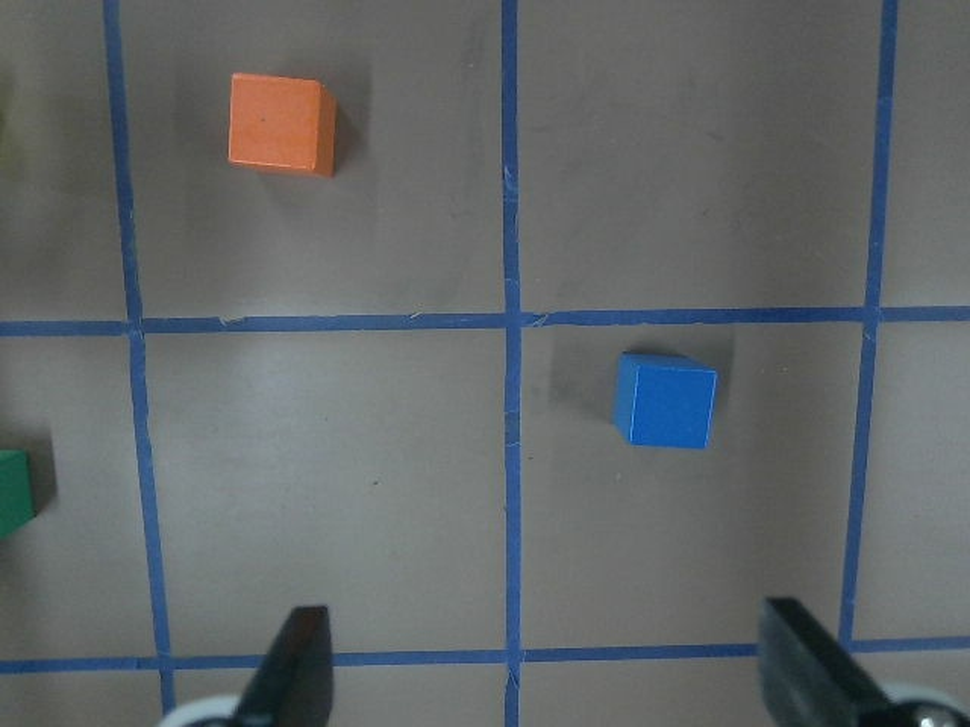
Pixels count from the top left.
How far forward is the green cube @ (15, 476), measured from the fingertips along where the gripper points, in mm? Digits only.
294

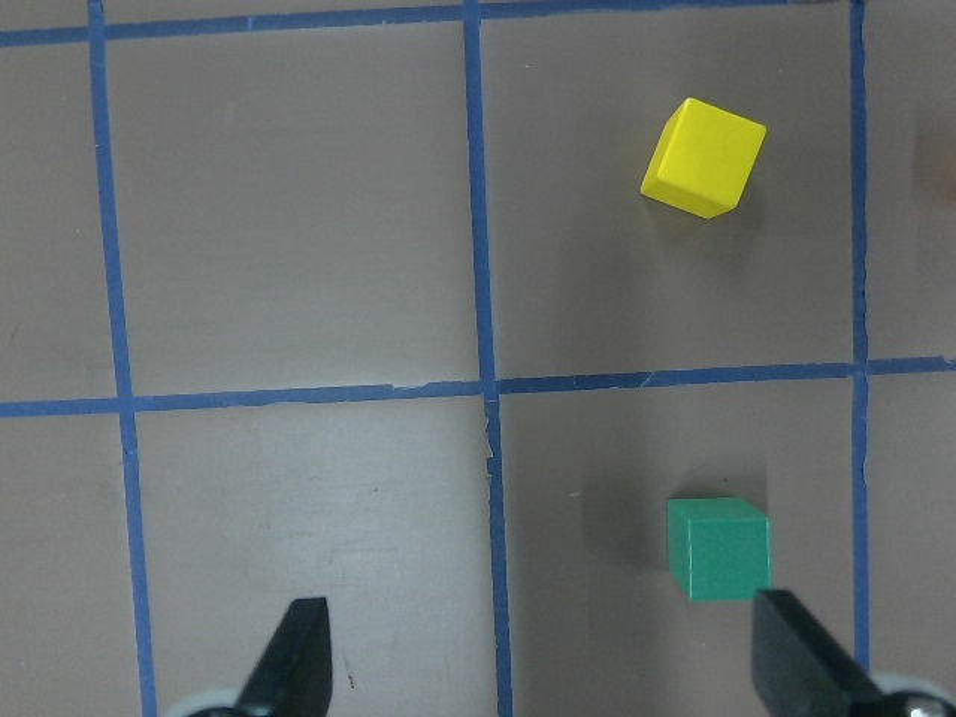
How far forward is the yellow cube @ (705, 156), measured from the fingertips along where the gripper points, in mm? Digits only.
247

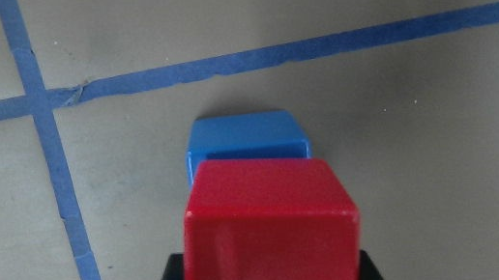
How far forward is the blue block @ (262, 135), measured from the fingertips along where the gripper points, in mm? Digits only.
32

